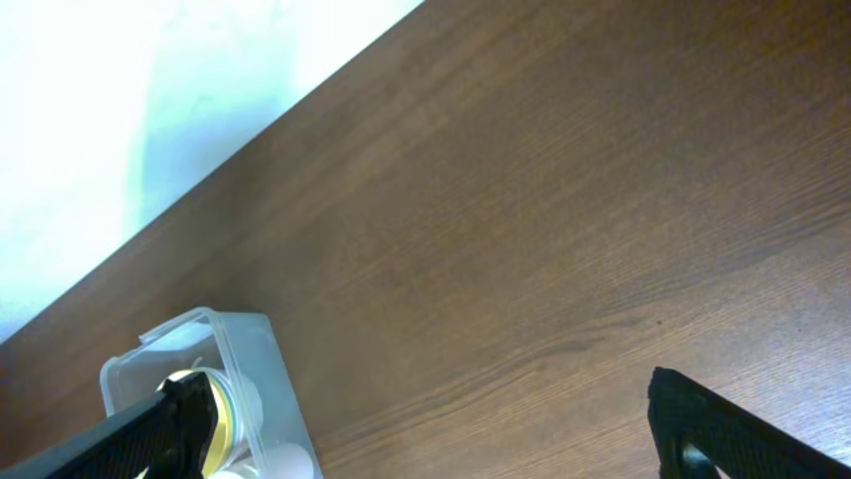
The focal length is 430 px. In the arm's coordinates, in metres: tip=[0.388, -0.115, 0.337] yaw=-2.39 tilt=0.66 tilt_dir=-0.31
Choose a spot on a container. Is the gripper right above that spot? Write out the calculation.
Container: at (222, 341)
Spot straight below the gripper: (549, 321)
Offset right in the image ≈ -0.311 m
Offset up in the image ≈ -0.024 m
Image right, in the arm's axes = (cos(yaw), sin(yaw)) = (cos(-2.39), sin(-2.39)) = (-0.731, -0.683)
Image up, in the arm's axes = (-sin(yaw), cos(yaw)) = (0.683, -0.731)
Move = offset right * image right + offset up * image up = -0.311 * (-0.731, -0.683) + (-0.024) * (0.683, -0.731) = (0.211, 0.230) m
Goal = tip + move = (0.388, -0.115) + (0.211, 0.230) = (0.599, 0.115) m
Distance to move = sqrt(0.211^2 + 0.230^2) = 0.312 m
Lined up (within 0.02 m)? 0.312 >= 0.02, so no
